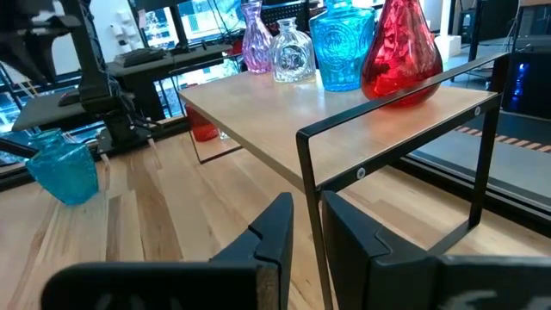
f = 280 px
1. To make the red vase located at <405, 59> as far from the camera as the pink vase located at <256, 39>, which way would the red vase located at <405, 59> need to move, toward the camera or away from the camera?
Away from the camera
2. If this photo were rotated a quarter turn clockwise, which part would the red vase located at <405, 59> end up in, top or bottom?
Bottom
3. Project the centers of the pink vase located at <256, 39> and the red vase located at <405, 59> onto the image's horizontal axis. Which end of the resulting interval, right or left, comes from the red vase located at <405, 59>?
Right
